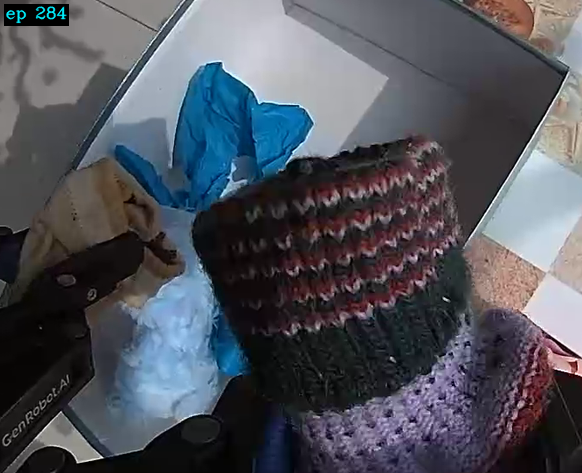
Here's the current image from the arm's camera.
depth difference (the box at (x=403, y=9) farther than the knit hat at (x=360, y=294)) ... 0.188 meters.
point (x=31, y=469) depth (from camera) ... 0.077 meters.
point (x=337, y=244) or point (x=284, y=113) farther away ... Point (x=284, y=113).
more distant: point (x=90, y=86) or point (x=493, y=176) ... Point (x=90, y=86).
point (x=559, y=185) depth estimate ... 0.296 meters.
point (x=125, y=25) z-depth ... 1.141 meters.
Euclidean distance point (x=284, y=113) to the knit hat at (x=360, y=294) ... 0.251 meters.
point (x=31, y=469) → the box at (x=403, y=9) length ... 0.278 meters.
